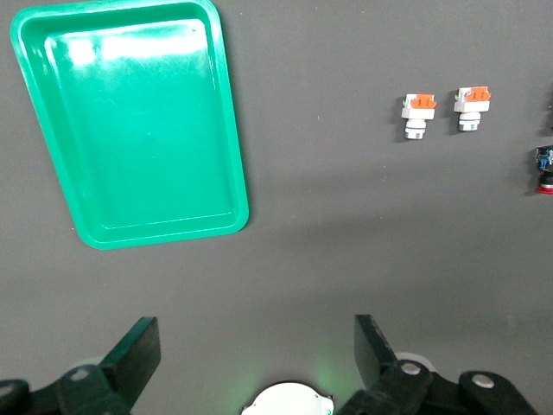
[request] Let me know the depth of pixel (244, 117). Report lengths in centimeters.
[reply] 49.4 centimetres
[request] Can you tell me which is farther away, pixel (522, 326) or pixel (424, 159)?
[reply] Pixel (522, 326)
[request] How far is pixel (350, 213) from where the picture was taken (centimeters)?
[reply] 55.5 centimetres
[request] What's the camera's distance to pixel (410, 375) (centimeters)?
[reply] 10.1 centimetres
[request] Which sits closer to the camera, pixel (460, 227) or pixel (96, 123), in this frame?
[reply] Pixel (96, 123)
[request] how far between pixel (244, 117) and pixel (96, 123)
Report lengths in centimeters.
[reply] 21.5 centimetres
